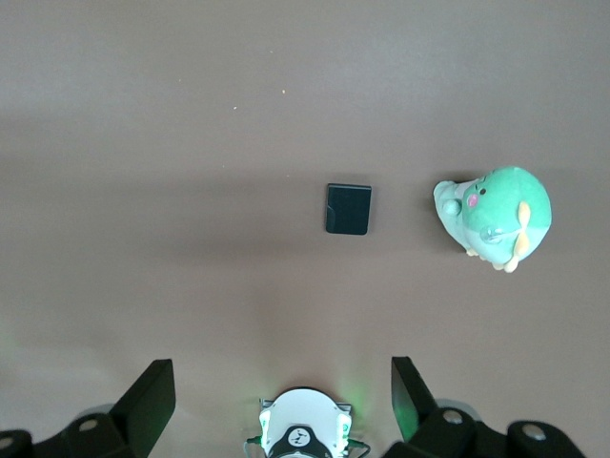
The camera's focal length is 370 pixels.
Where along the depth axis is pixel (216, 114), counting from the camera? 60.0cm.
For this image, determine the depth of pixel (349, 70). 56.4cm.
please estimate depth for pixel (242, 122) 60.1cm.
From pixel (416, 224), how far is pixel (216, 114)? 38.0cm.
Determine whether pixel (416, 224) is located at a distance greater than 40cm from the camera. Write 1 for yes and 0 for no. 1
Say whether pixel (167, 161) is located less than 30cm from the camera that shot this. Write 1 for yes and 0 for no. 0
